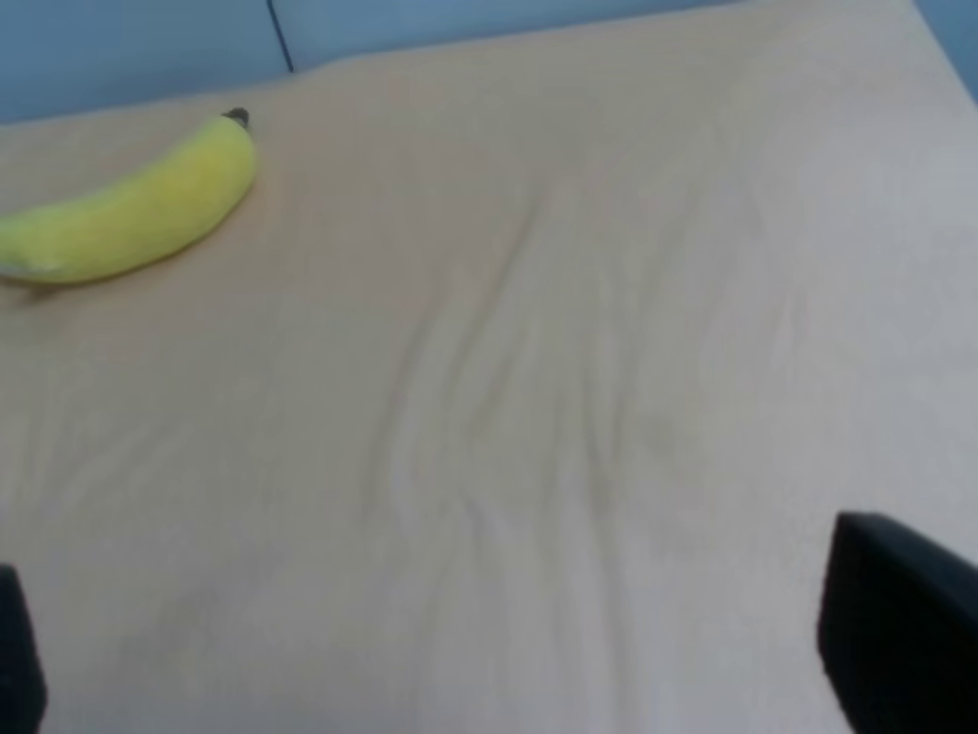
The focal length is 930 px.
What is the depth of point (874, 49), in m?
0.576
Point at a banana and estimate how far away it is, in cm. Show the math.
Position in the image: (129, 214)
Opposite edges: (118, 183), (155, 261)
Size in pixels = sqrt((155 - 118)^2 + (261 - 183)^2) = 86 px
Actual size ≈ 4.6 cm
Distance = focal length * actual size / size in pixels = 930 * 4.6 / 86 = 49.7 cm
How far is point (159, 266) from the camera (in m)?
0.543
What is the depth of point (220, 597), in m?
0.413
